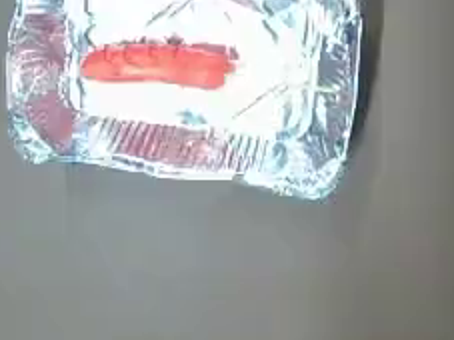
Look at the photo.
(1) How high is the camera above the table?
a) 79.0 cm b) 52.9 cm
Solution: b)
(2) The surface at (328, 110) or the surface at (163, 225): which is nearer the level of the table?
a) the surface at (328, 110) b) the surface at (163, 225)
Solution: b)
